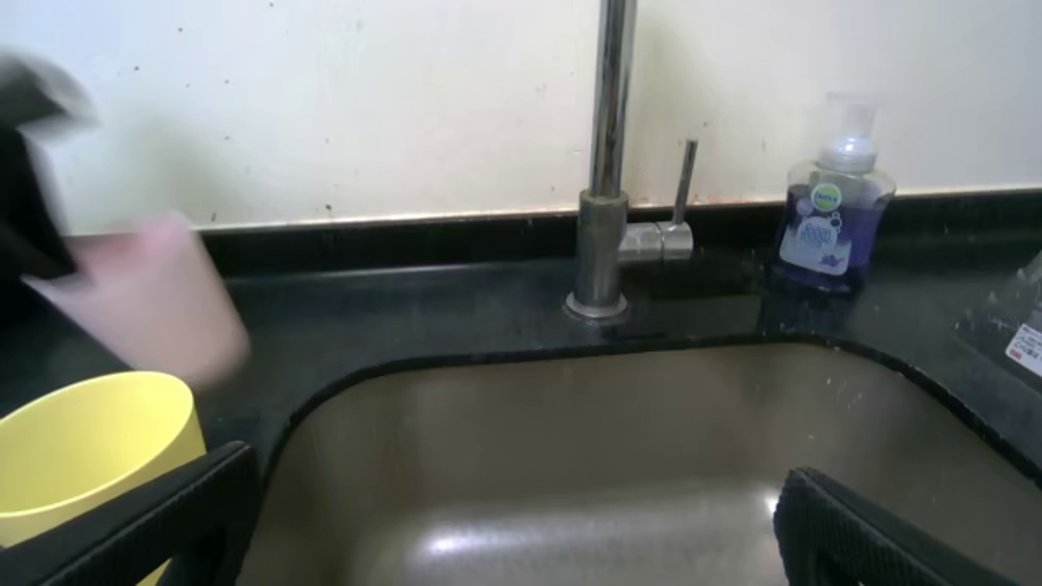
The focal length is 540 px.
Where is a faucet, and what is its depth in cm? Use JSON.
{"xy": [612, 244], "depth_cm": 41.1}
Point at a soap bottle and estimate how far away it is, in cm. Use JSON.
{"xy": [840, 192], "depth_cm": 44.4}
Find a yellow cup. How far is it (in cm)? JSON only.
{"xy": [109, 432], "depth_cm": 23.6}
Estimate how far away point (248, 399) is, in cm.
35.1
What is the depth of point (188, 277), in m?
0.29
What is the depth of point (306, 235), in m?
0.48
